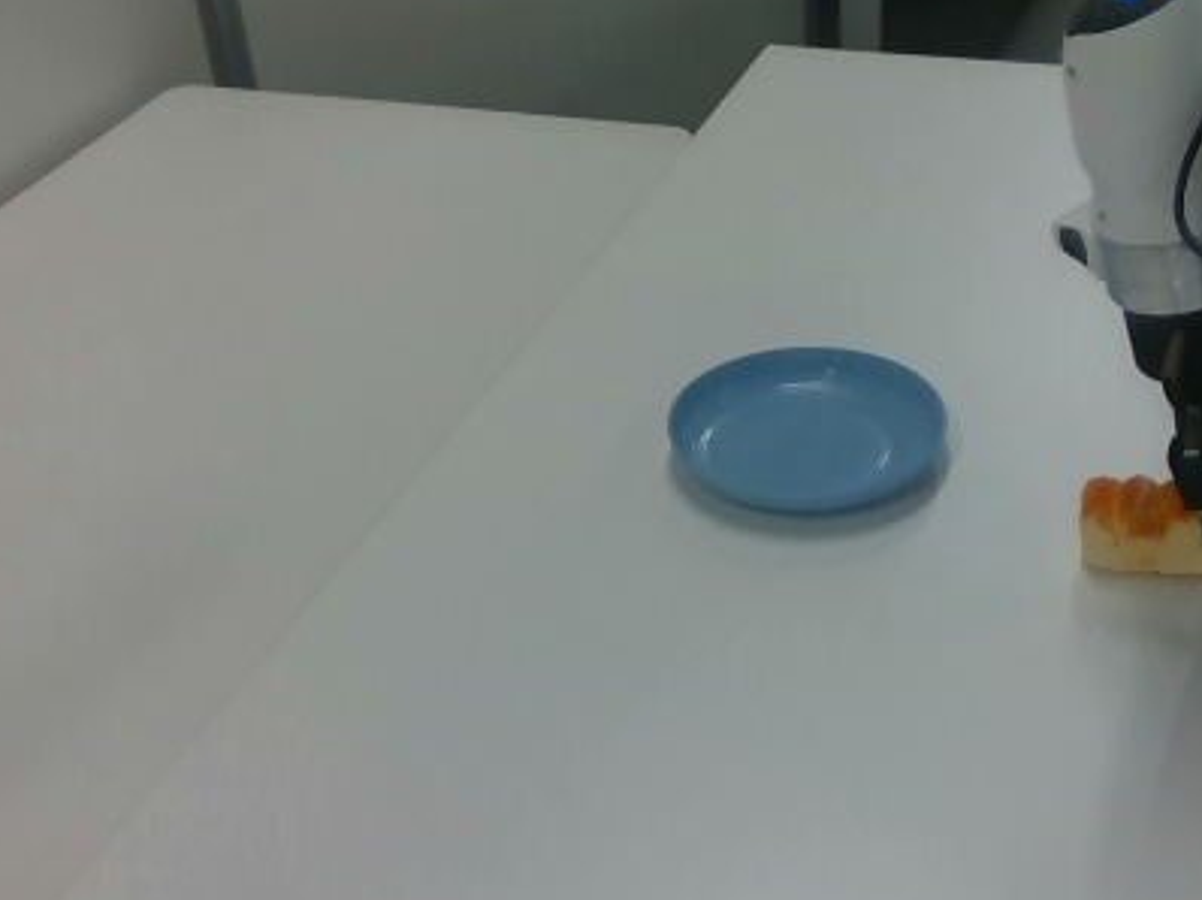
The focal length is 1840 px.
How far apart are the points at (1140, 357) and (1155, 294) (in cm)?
6.2
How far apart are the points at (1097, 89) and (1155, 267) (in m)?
0.109
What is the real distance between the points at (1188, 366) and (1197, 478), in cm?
6.8
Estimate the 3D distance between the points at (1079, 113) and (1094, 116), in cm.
1.1
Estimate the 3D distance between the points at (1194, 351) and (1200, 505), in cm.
10.1
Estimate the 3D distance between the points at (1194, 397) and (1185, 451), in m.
0.032
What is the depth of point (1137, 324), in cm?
105.3
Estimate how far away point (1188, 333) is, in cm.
103.9
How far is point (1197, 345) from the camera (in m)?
1.039
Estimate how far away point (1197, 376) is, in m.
1.051
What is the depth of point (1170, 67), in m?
0.934
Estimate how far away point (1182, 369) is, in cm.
105.1
